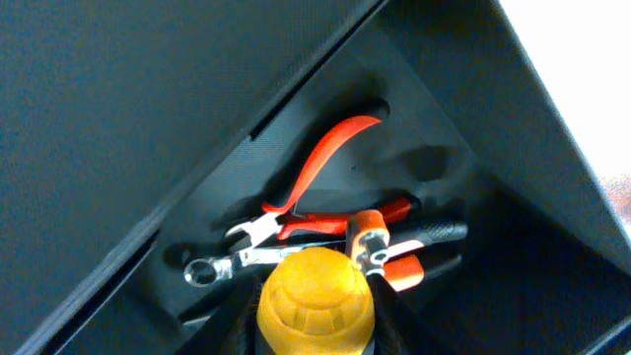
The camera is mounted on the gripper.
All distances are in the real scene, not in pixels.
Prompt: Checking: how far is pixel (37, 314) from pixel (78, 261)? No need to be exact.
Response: Best guess: 0.02m.

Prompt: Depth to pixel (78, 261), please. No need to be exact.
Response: Estimated at 0.08m.

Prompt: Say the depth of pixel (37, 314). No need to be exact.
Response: About 0.09m.

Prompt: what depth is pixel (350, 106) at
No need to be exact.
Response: Close to 0.17m.

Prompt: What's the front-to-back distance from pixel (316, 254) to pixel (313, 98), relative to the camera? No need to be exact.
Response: I'd say 0.08m.

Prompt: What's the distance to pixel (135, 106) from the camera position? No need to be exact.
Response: The camera is 0.08m from pixel (135, 106).

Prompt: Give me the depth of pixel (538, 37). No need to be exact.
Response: Pixel (538, 37) sits about 0.18m away.

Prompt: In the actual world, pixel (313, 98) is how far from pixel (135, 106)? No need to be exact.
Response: My estimate is 0.09m.

